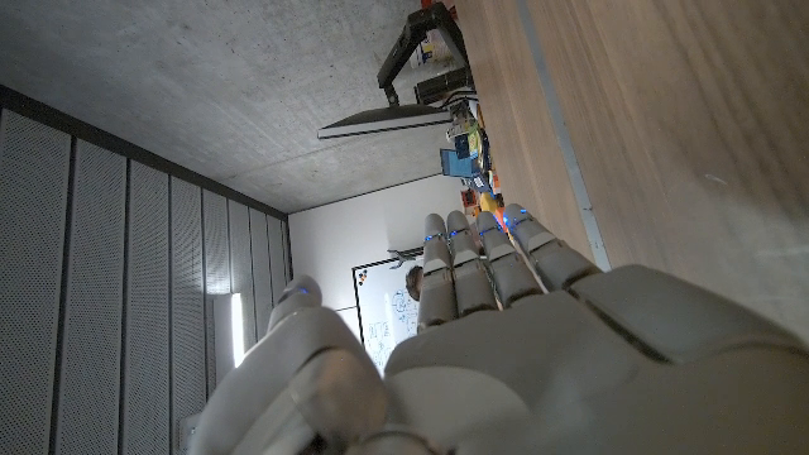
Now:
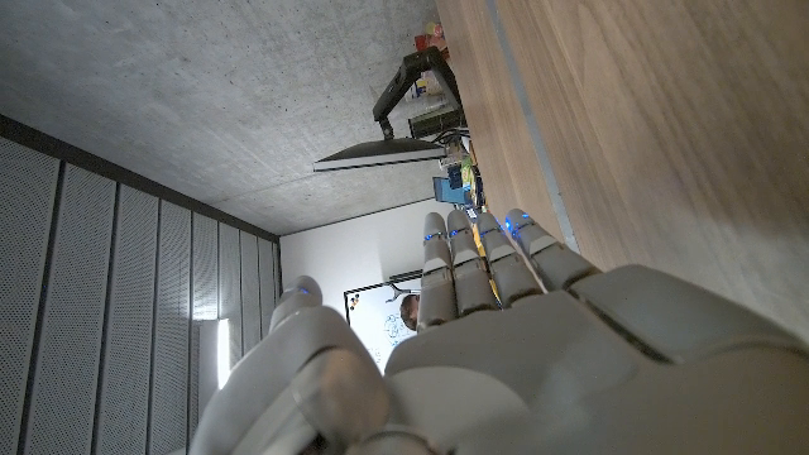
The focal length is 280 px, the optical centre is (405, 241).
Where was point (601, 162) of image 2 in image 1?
[606, 71]
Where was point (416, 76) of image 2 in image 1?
[421, 36]
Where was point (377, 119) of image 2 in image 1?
[382, 86]
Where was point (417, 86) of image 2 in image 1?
[423, 51]
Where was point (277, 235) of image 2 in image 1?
[285, 213]
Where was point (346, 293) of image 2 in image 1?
[355, 269]
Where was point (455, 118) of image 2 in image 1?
[462, 76]
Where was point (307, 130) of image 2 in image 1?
[312, 102]
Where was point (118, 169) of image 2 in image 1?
[127, 146]
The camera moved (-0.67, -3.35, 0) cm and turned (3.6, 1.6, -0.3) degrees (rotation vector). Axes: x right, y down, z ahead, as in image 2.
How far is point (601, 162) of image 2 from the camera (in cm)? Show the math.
In image 1: (606, 71)
Lens distortion: small, but non-square pixels can throw off triangulation
Estimated depth ≈ 16.5 cm
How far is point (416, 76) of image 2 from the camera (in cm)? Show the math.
In image 1: (421, 36)
Lens distortion: small, but non-square pixels can throw off triangulation
Estimated depth ≈ 79.4 cm
